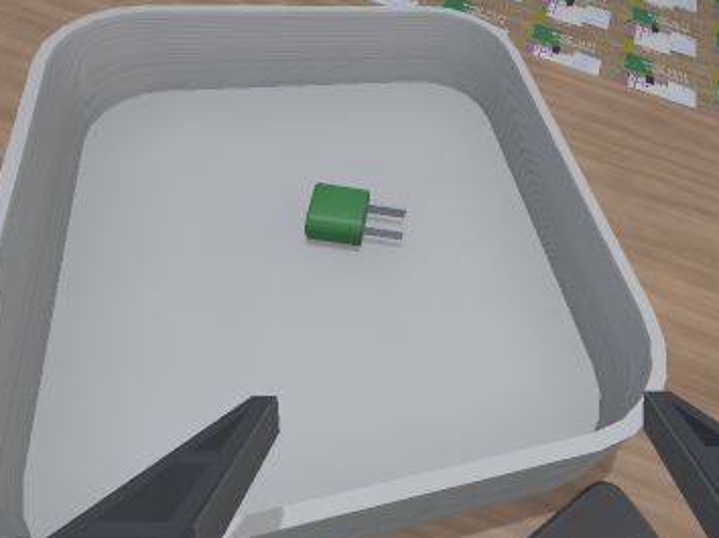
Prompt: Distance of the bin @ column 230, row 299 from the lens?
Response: About 24.8 cm.

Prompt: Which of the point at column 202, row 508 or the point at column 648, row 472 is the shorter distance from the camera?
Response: The point at column 202, row 508.

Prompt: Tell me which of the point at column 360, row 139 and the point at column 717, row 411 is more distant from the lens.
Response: The point at column 360, row 139.

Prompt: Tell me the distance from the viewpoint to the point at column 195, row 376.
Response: About 23.1 cm.

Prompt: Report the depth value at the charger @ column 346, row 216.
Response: About 25.3 cm.

